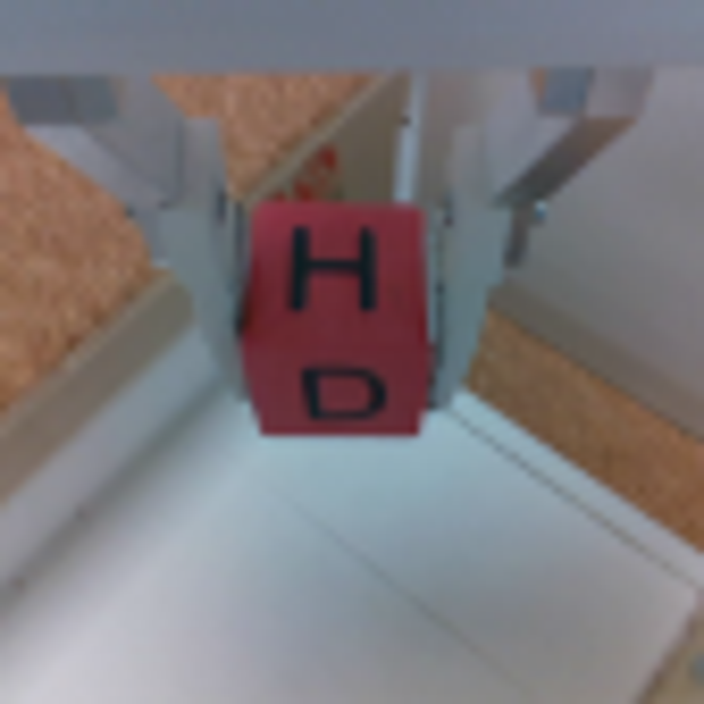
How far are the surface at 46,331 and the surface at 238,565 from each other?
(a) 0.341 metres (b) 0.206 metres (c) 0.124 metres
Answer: c
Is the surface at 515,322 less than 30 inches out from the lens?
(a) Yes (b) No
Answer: a
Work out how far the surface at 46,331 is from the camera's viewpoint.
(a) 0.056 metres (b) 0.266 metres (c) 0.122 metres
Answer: b
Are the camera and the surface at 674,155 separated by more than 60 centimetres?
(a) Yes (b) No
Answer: b
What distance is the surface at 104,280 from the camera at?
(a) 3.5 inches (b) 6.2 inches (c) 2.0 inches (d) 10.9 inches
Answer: d
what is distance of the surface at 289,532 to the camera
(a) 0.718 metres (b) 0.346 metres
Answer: b
